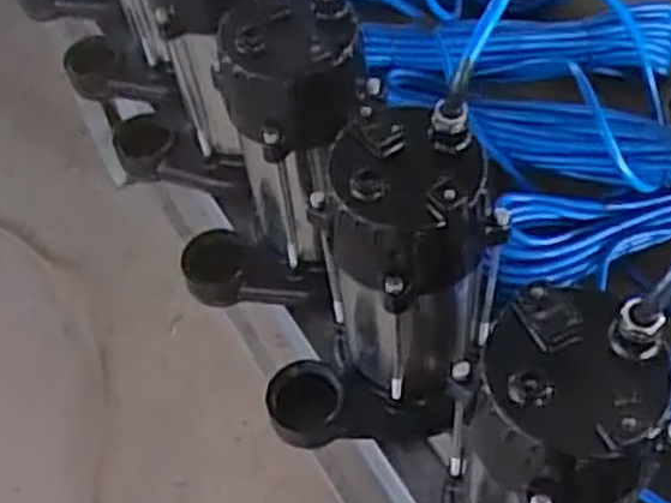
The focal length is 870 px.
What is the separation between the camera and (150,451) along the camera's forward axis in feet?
4.949

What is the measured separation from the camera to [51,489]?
1.460 meters

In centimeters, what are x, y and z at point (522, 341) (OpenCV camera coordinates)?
(8.5, 4.1, 39.6)

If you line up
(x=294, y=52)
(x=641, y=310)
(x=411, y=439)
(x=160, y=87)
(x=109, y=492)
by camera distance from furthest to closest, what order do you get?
(x=109, y=492) → (x=160, y=87) → (x=411, y=439) → (x=294, y=52) → (x=641, y=310)

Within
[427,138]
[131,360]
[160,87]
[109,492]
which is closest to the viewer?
[427,138]

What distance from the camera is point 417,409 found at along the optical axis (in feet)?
1.998

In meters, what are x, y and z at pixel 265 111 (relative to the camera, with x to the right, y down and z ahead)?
(-0.043, -0.086, 0.534)

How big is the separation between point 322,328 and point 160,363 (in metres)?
0.980

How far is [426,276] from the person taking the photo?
51.0 centimetres

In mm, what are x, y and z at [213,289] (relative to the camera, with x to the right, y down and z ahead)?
(-97, 31, 691)

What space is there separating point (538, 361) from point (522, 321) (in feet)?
0.065

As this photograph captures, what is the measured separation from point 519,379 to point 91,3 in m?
0.709

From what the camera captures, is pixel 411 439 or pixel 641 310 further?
pixel 411 439

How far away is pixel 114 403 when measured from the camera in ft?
5.216

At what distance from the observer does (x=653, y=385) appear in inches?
15.10

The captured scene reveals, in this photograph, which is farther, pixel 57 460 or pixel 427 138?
pixel 57 460

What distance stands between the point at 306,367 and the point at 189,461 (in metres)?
0.946

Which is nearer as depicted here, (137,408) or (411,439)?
(411,439)

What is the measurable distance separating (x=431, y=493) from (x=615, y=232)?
242 mm

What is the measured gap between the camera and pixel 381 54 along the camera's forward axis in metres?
0.782

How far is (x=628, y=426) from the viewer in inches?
14.32

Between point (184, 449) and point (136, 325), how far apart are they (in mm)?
266

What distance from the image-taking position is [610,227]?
2.181ft
